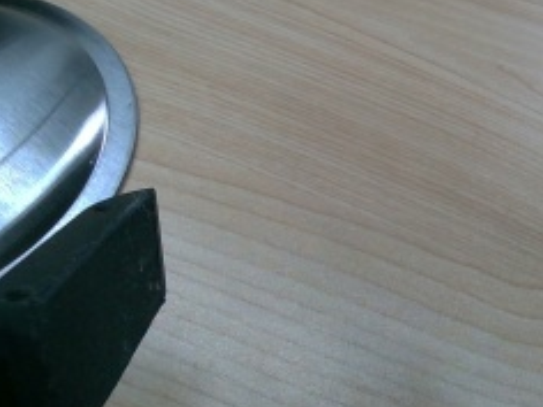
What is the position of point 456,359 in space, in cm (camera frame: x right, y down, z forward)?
(5.1, 4.3, 13.4)

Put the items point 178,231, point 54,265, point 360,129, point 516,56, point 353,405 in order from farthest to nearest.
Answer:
point 516,56, point 360,129, point 178,231, point 353,405, point 54,265

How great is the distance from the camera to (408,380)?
13.1 cm

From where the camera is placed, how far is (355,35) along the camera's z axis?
0.199 m

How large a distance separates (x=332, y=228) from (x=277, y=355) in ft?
0.136

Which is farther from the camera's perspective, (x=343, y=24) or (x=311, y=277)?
(x=343, y=24)

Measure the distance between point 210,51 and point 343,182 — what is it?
0.075 m

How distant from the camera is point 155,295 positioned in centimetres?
9.6

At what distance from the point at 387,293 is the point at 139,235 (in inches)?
3.18

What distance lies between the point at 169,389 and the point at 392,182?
3.56 inches

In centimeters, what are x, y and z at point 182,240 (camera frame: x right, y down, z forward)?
(-2.5, 1.1, 15.1)

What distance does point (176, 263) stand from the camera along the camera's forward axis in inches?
5.80

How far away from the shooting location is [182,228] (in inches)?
6.03

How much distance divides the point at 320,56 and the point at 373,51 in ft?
0.073

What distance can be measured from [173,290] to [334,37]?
0.118m

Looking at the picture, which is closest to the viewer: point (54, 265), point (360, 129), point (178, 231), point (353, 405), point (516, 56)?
point (54, 265)

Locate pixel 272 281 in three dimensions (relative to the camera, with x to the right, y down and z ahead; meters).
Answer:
(0.001, 0.022, 0.145)

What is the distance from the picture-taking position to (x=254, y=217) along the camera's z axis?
0.511 feet

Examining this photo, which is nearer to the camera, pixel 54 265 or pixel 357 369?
pixel 54 265

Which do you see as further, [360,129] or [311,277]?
[360,129]

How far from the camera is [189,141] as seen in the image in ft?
0.556

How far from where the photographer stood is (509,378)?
0.432ft

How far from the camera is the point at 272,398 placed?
5.09 inches
